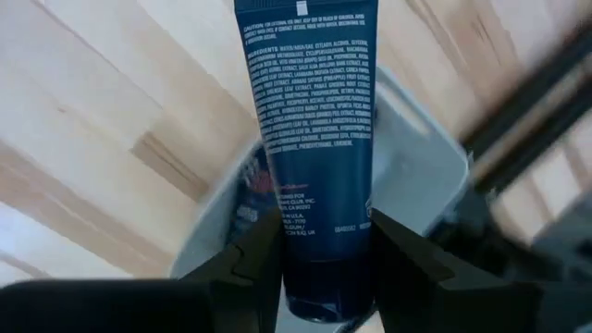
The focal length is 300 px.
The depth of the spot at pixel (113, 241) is 25 cm.
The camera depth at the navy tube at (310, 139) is 8 cm.
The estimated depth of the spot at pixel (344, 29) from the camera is 7 cm.
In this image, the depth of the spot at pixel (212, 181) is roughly 26 cm.
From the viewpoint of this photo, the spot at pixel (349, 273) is 8 cm away.
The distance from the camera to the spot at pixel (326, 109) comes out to 7 cm.
